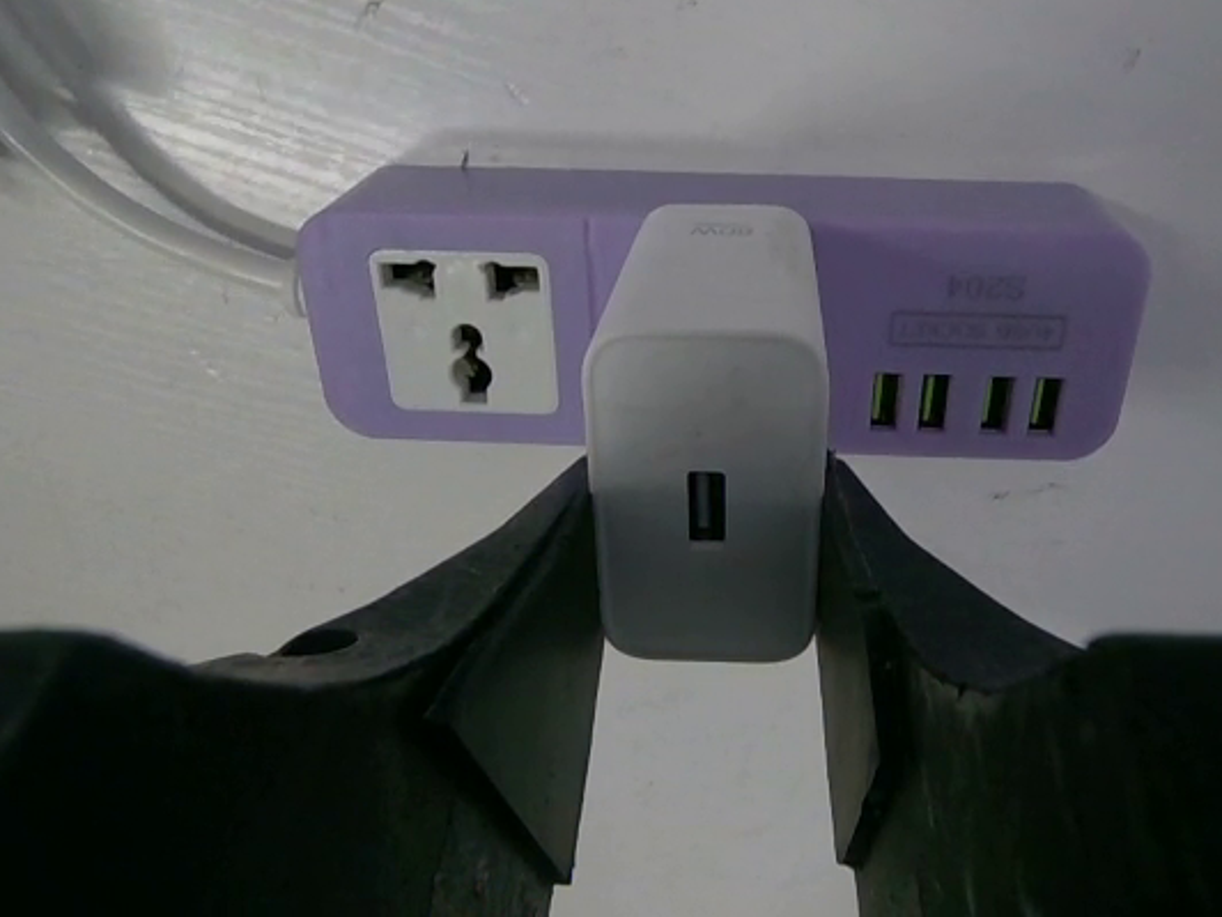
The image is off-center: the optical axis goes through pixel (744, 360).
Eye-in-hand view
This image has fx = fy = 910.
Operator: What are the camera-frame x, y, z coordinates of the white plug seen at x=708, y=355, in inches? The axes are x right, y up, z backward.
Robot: -0.2, 0.0, -4.4
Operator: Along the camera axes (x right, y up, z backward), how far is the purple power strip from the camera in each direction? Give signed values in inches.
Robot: 1.8, 0.5, -6.5
